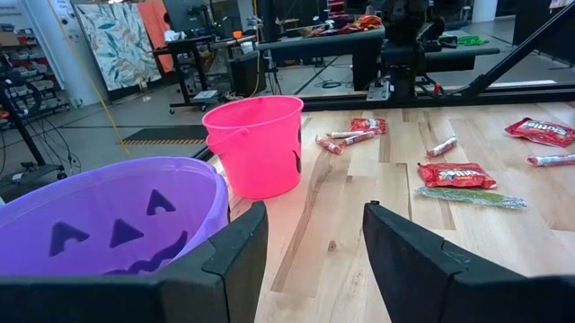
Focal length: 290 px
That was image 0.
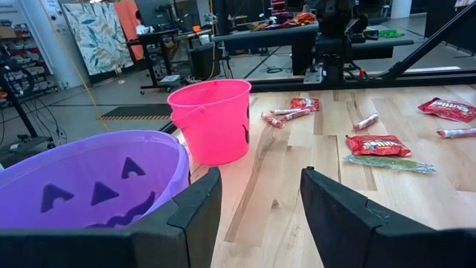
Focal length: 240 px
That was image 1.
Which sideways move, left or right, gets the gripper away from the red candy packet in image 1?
left
